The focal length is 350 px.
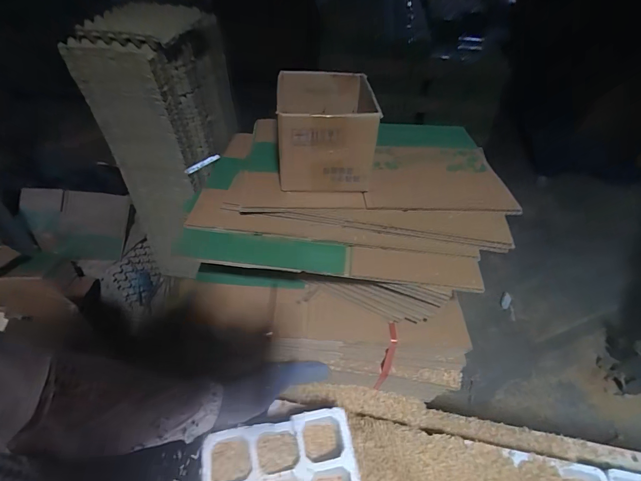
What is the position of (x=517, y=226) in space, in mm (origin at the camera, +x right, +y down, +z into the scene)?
(1057, -74, 1868)

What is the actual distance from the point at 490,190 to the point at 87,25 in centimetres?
122.9

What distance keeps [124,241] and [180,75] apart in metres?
0.702

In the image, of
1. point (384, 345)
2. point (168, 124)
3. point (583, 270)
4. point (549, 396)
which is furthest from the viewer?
point (583, 270)

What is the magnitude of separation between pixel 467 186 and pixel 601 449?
1.578 ft

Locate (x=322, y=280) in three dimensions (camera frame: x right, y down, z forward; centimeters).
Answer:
(0.3, 6.3, 55.4)

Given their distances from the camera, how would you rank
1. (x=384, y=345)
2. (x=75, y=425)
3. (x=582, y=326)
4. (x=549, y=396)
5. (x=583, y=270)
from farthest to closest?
1. (x=583, y=270)
2. (x=582, y=326)
3. (x=549, y=396)
4. (x=384, y=345)
5. (x=75, y=425)

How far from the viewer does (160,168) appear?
50.02 inches

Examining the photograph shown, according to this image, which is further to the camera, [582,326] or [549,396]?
[582,326]

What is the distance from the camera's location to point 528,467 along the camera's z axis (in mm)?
484

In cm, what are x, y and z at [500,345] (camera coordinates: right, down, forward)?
(79.2, 46.4, 153.3)

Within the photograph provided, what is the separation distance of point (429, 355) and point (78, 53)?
1277 millimetres

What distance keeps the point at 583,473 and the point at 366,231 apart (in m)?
0.453

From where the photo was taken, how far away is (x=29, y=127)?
150.5 centimetres

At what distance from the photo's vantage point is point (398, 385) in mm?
571

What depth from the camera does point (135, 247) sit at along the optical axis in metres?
1.481

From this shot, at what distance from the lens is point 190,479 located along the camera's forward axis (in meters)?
0.446

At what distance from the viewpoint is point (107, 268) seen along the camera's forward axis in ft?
4.562

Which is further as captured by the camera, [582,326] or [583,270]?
[583,270]

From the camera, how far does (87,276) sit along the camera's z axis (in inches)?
52.89

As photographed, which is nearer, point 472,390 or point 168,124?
point 168,124

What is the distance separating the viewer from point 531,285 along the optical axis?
167.0cm

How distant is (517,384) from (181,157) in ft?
5.102
